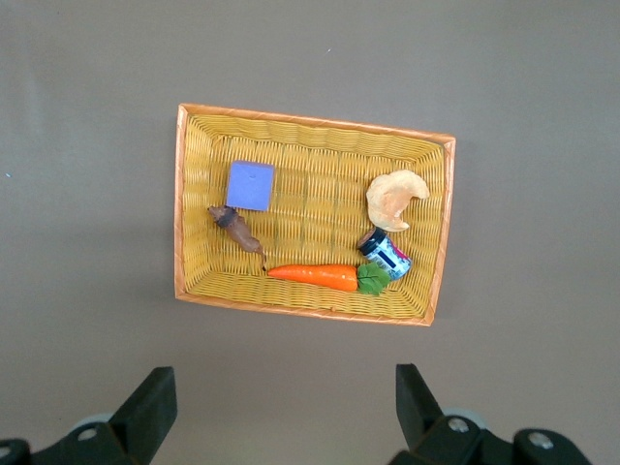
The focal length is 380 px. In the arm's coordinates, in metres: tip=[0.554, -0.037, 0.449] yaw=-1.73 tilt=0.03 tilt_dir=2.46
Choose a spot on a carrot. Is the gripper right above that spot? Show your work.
Carrot: pixel (336, 276)
Spot straight below the gripper: (306, 234)
Gap right in the picture ≈ 0.047 m
Gap up in the picture ≈ -0.064 m
Picture right, in the arm's axes = (cos(yaw), sin(yaw)) = (cos(-1.73), sin(-1.73)) = (-0.159, -0.987)
Picture up, in the arm's axes = (-sin(yaw), cos(yaw)) = (0.987, -0.159)
Move = gap right × picture right + gap up × picture up = 0.047 × (-0.159, -0.987) + (-0.064) × (0.987, -0.159) = (-0.071, -0.036) m
New position = tip + move = (0.554, -0.037) + (-0.071, -0.036) = (0.483, -0.073) m
Length of the move = √((-0.071)² + (-0.036)²) = 0.080 m
Lined up (within 0.02 m)? 0.080 ≥ 0.02, so no
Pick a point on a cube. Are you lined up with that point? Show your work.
Cube: pixel (250, 181)
Spot straight below the gripper: (306, 234)
Gap right in the picture ≈ -0.077 m
Gap up in the picture ≈ 0.083 m
Picture right, in the arm's axes = (cos(yaw), sin(yaw)) = (cos(-1.73), sin(-1.73)) = (-0.159, -0.987)
Picture up, in the arm's axes = (-sin(yaw), cos(yaw)) = (0.987, -0.159)
Move = gap right × picture right + gap up × picture up = -0.077 × (-0.159, -0.987) + 0.083 × (0.987, -0.159) = (0.094, 0.063) m
New position = tip + move = (0.554, -0.037) + (0.094, 0.063) = (0.648, 0.026) m
Length of the move = √(0.094² + 0.063²) = 0.113 m
Lined up (within 0.02 m)? 0.113 ≥ 0.02, so no
